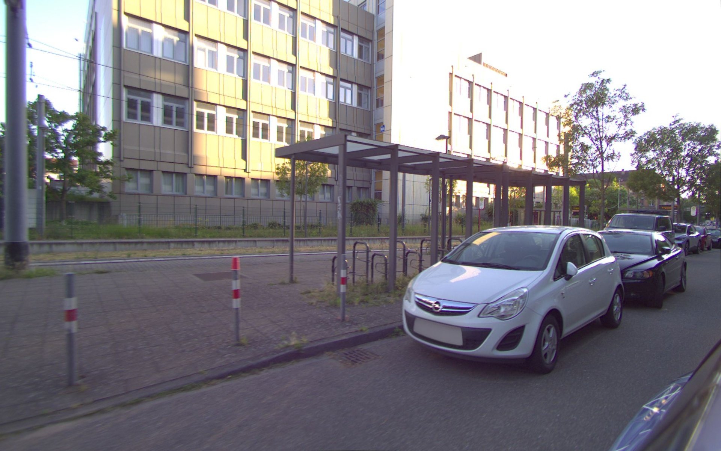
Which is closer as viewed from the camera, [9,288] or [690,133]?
[9,288]

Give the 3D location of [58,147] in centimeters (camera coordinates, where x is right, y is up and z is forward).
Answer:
(-1559, 371, 1953)

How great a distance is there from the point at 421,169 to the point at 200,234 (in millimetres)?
14440

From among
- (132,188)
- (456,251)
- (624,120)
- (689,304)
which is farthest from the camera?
(132,188)

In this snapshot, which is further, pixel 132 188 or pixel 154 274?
pixel 132 188

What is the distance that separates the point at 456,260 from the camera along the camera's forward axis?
189 inches

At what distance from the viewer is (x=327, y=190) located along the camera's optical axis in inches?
1401

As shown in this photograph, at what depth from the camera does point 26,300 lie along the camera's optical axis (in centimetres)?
528

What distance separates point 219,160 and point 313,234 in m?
10.5

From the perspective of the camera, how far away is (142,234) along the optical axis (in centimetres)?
1824

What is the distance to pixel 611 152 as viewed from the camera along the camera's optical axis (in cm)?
1520

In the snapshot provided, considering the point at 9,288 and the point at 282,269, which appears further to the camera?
the point at 282,269

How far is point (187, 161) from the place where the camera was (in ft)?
89.2

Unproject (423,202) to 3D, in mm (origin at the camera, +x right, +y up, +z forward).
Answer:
(7116, 1875, 39051)

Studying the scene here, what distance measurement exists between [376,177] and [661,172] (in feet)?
76.3

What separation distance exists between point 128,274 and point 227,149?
23270 mm

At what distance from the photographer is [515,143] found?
55.8m

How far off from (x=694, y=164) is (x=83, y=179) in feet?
109

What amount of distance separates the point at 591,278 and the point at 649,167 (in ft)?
77.3

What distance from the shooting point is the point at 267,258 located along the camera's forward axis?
34.5ft

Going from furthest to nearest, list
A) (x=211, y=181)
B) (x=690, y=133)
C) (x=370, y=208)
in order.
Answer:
(x=370, y=208) → (x=211, y=181) → (x=690, y=133)

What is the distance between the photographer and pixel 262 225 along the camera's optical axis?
87.1 feet

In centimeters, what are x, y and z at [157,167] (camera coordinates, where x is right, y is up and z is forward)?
(-1386, 361, 2602)
